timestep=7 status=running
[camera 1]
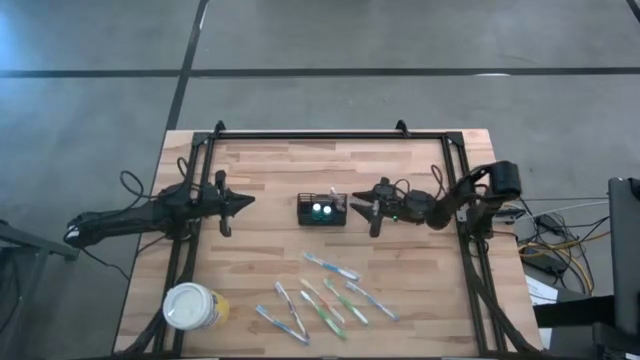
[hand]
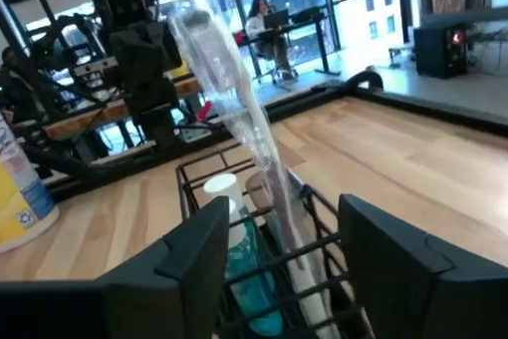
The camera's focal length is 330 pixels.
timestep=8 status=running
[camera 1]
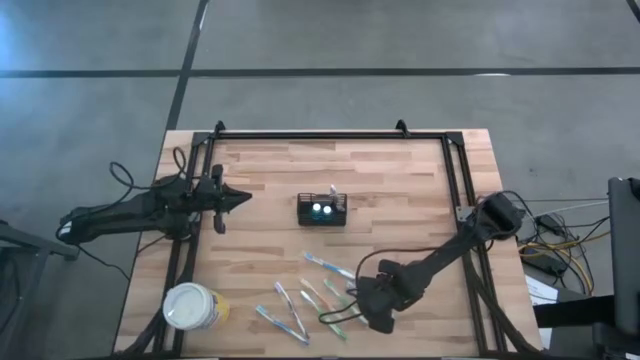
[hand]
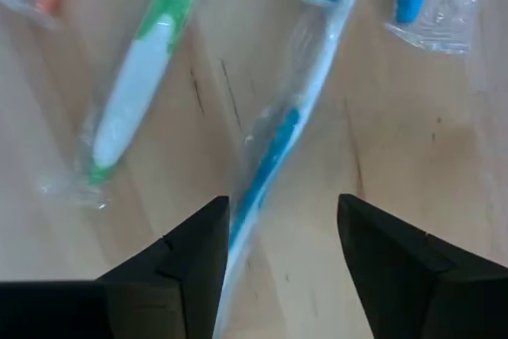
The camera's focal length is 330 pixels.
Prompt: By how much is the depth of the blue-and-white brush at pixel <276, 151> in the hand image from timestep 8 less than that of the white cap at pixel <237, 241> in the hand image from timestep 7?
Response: 60 millimetres.

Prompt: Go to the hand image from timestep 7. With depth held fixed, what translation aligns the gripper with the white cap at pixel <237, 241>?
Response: Left by 23 millimetres and down by 54 millimetres.

